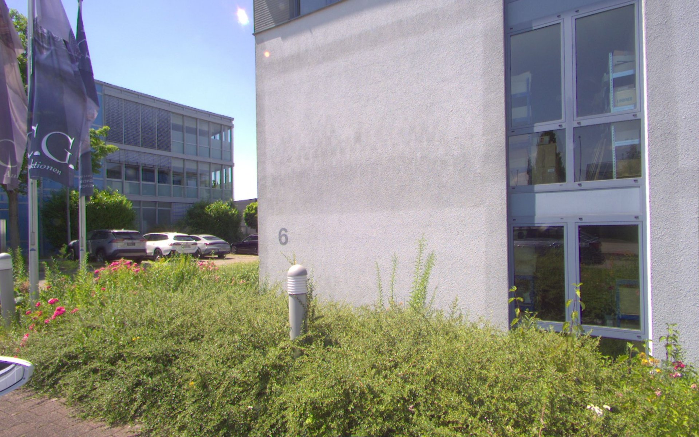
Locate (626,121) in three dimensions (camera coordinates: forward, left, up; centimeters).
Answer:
(543, -420, 151)

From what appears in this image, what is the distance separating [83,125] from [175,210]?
2544 cm

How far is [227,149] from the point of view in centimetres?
3381

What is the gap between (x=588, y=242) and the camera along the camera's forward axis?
565 cm

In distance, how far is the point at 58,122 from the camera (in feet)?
18.9

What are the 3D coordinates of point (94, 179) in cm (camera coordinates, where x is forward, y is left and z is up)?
(795, 569, 98)

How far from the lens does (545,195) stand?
19.5ft

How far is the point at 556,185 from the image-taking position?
19.3 ft

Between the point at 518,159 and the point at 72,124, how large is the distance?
7.79 meters

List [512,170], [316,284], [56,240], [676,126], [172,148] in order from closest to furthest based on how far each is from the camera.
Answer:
[676,126] < [512,170] < [316,284] < [56,240] < [172,148]

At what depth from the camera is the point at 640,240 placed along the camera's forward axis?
20.2 feet

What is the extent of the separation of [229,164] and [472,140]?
101 ft

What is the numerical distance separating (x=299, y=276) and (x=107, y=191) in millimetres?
20269

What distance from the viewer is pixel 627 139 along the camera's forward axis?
561 centimetres

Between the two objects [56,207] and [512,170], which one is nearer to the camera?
[512,170]

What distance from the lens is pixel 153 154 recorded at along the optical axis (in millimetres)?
28331

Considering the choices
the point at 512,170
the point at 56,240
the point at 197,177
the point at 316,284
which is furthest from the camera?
the point at 197,177

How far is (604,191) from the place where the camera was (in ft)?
18.3

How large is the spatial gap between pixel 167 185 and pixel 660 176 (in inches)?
1226

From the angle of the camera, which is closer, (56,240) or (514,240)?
(514,240)

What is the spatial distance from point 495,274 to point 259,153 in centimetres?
602

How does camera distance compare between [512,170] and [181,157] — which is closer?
[512,170]

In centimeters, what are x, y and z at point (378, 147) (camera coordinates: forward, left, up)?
(729, -58, 152)
